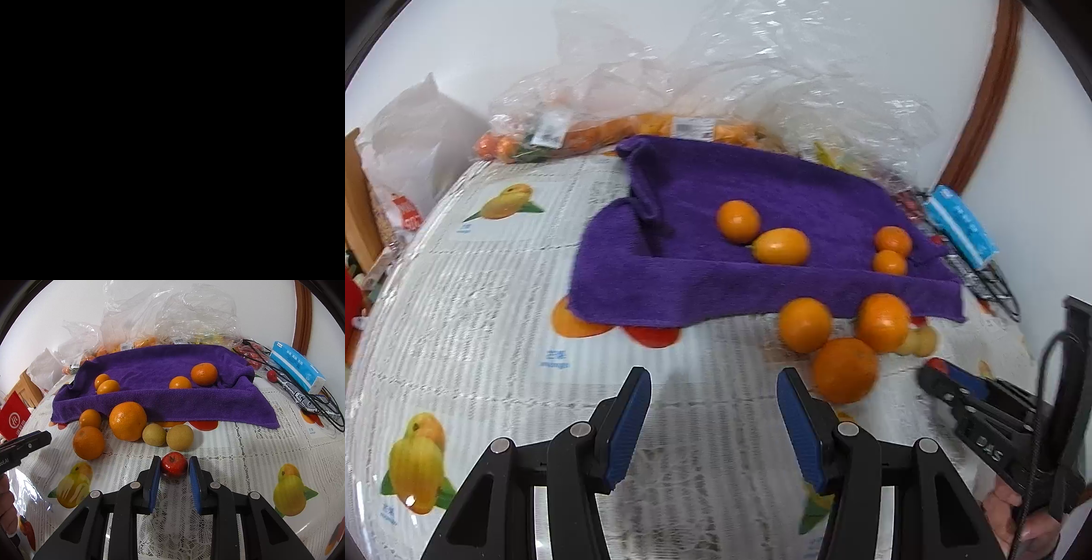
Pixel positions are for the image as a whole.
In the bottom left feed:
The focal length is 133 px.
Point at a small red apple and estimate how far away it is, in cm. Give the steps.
Position in the image: (174, 466)
Opposite edges: (172, 477), (176, 451)
Span in the image = √((176 - 172)² + (477 - 451)²) = 26 px
Actual span ≈ 2.3 cm
Distance from the camera = focal length · actual span / span in the image = 133 · 2.3 / 26 = 11.8 cm
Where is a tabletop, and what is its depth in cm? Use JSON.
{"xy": [248, 463], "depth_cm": 12.0}
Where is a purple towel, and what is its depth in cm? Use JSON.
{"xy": [151, 370], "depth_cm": 25.2}
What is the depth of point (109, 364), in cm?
29.4
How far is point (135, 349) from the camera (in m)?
0.283
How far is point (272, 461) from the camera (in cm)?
11.6
